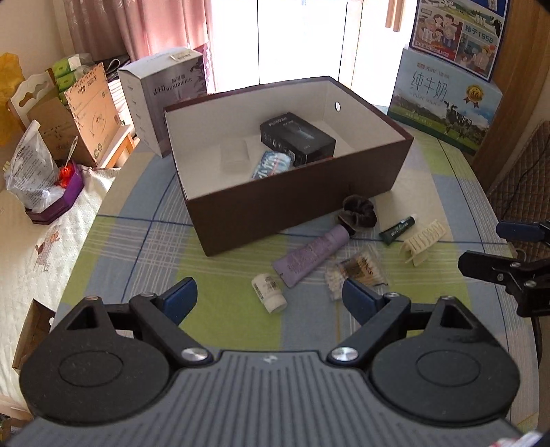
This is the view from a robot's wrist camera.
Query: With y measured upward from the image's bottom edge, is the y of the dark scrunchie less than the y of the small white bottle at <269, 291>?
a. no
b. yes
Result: a
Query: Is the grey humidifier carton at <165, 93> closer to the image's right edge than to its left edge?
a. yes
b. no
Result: b
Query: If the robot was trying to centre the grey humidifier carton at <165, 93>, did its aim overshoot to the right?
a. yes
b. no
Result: a
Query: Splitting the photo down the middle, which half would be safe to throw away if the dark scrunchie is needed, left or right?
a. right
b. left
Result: b
